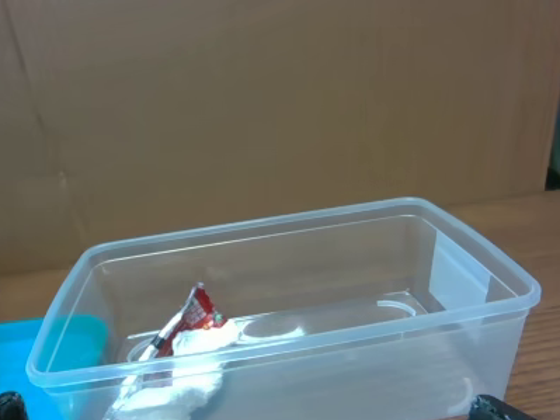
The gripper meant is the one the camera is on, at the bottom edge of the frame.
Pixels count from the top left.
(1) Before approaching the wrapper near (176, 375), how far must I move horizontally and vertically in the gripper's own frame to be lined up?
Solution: The in-plane displacement from the gripper axis to the wrapper near (176, 375) amounts to 0.040 m to the left and 0.100 m down.
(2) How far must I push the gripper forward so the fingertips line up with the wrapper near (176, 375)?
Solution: About 0.133 m, forward only.
